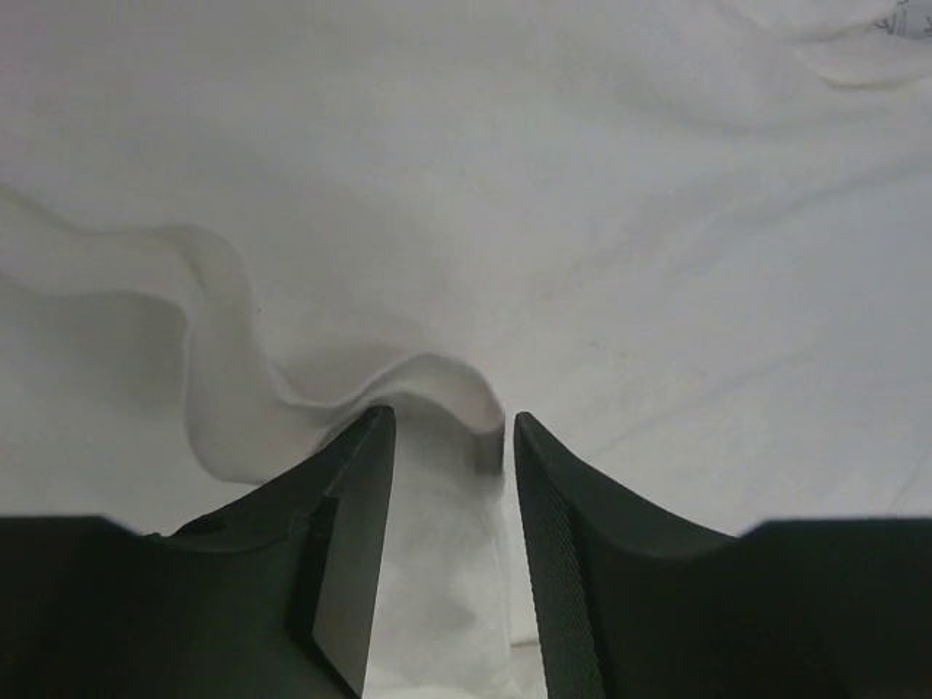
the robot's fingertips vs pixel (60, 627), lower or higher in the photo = higher
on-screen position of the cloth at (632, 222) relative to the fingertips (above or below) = above
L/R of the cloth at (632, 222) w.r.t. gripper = right
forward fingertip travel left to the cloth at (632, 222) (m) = 0.06
